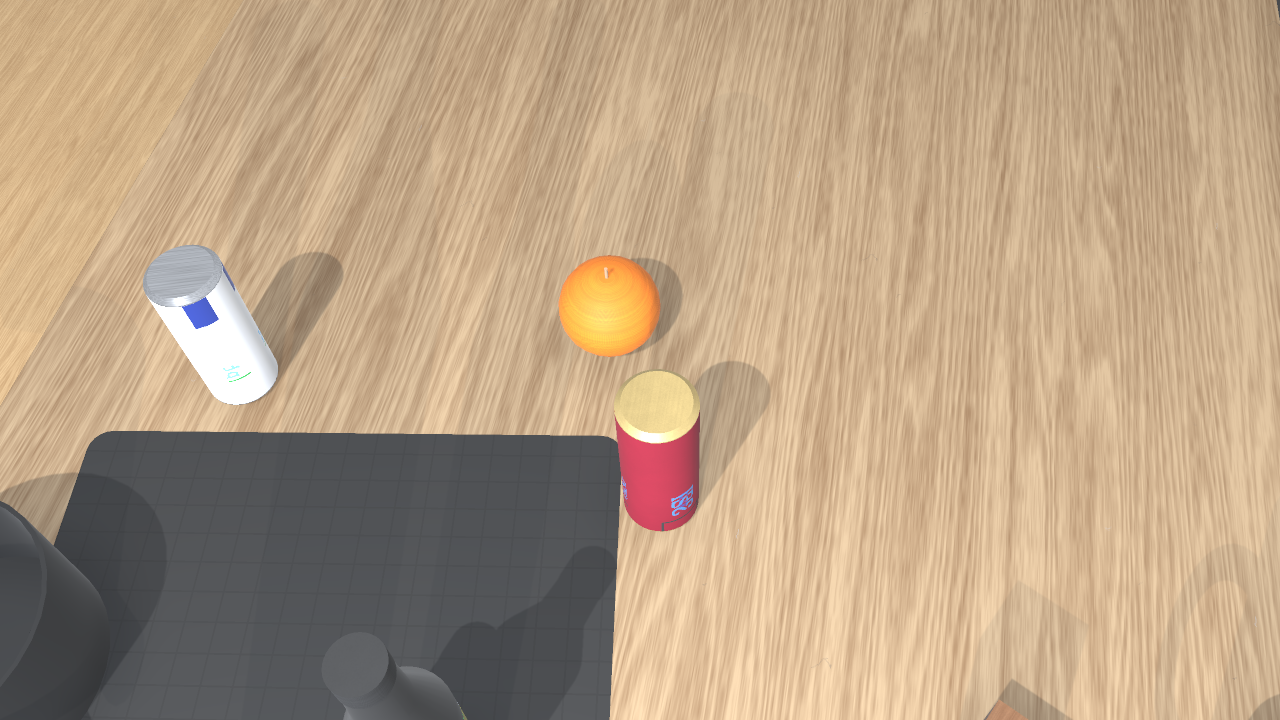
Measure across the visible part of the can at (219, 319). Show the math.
True size ≈ 5.2 cm
Edge pixels: (180, 346), (244, 303)
Apparent size = √((244 − 180)² + (346 − 303)²) = 77 px
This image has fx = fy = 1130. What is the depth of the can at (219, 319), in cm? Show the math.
Distance from the camera = focal length × true size ÷ apparent size = 1130 × 5.2 ÷ 77 = 76.3 cm
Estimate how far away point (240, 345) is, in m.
0.806
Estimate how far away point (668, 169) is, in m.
0.976
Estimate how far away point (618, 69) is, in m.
1.047
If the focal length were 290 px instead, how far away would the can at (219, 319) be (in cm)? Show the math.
Distance from the camera = focal length × true size ÷ apparent size = 290 × 5.2 ÷ 77 = 19.6 cm
